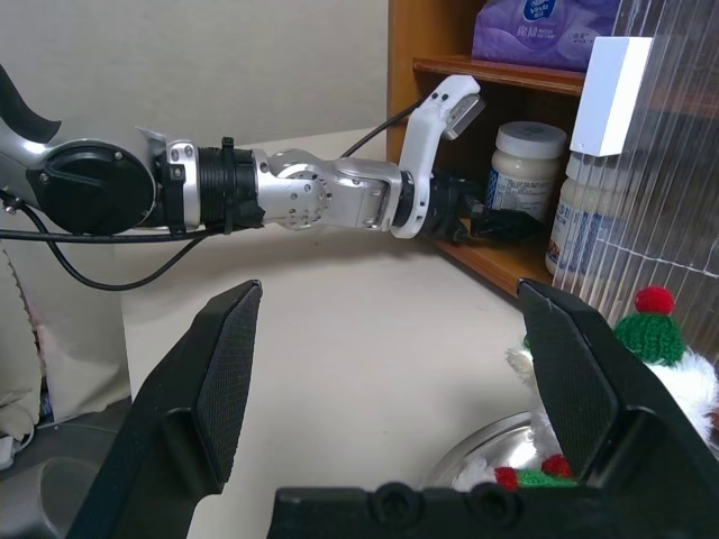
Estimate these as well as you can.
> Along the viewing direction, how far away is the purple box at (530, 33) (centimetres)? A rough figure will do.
29
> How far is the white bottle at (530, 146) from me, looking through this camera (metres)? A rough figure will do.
0.31
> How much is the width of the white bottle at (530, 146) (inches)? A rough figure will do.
2
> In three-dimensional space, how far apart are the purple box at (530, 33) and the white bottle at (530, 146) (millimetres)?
73
